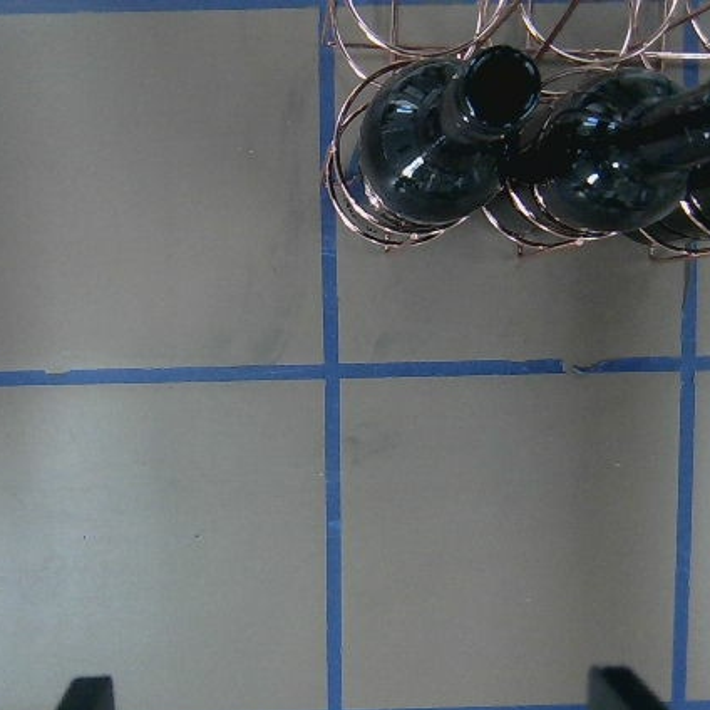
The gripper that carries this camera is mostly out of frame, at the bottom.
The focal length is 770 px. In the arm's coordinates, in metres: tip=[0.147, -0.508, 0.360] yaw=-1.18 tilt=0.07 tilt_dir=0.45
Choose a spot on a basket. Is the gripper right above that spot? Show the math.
Basket: at (362, 186)
Spot straight below the gripper: (311, 475)
Gap right in the picture ≈ 0.026 m
Gap up in the picture ≈ 0.160 m
Picture right, in the arm's axes = (cos(yaw), sin(yaw)) = (cos(-1.18), sin(-1.18)) = (0.381, -0.925)
Picture up, in the arm's axes = (-sin(yaw), cos(yaw)) = (0.925, 0.381)
Move = gap right × picture right + gap up × picture up = 0.026 × (0.381, -0.925) + 0.160 × (0.925, 0.381) = (0.158, 0.037) m
Goal = tip + move = (0.147, -0.508) + (0.158, 0.037) = (0.305, -0.471) m
Distance to move = √(0.158² + 0.037²) = 0.162 m
Lined up (within 0.02 m)? 0.162 ≥ 0.02, so no
